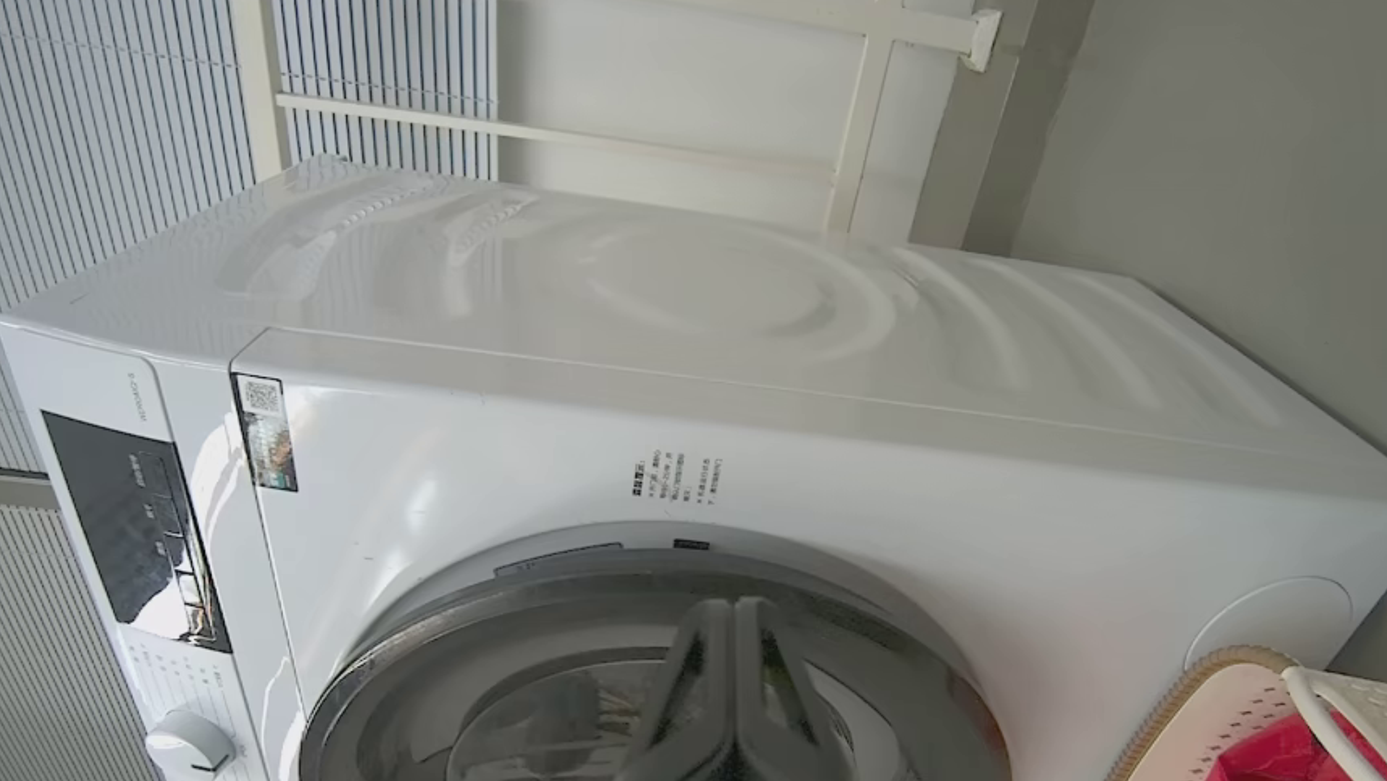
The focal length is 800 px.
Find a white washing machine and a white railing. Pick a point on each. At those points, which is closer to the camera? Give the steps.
White washing machine: pixel (455, 417), depth ≈ 40.3 cm
White railing: pixel (878, 16), depth ≈ 98.1 cm
Comparison: 40.3 < 98.1
Closer: white washing machine
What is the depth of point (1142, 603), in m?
0.47
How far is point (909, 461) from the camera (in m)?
0.41
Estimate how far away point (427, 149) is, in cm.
114.0
